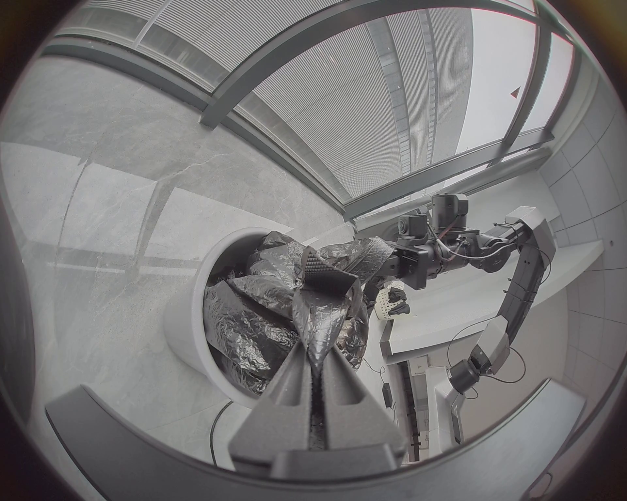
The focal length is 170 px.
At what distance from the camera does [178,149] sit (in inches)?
14.06

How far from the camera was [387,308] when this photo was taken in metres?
1.46

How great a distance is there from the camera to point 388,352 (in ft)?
4.31

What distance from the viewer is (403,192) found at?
1472mm

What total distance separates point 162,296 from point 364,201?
1687 mm

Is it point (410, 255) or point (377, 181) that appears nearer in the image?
point (410, 255)

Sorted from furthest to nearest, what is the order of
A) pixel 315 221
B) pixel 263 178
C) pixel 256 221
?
pixel 315 221 > pixel 263 178 > pixel 256 221

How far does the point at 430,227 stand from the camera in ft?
0.73

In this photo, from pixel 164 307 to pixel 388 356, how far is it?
5.662 ft

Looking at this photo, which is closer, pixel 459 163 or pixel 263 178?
pixel 263 178

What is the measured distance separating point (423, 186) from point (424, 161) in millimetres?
245

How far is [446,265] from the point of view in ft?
0.72

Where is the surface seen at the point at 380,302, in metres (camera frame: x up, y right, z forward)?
(-0.484, 0.631, 1.515)

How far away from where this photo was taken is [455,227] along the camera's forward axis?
21.7 cm

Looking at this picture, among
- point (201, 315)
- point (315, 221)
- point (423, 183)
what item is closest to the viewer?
point (201, 315)

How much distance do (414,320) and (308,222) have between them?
57.70 inches

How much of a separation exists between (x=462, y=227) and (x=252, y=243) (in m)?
0.32

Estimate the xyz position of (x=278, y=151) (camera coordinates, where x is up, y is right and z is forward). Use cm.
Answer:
(53.0, -19.2, 80.6)

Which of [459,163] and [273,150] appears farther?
[459,163]

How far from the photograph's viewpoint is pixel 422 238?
0.21 meters

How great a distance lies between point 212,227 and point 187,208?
81 millimetres

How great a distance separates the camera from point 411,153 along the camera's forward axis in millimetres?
1098

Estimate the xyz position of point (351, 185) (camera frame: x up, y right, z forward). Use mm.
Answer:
(560, 315, 1371)
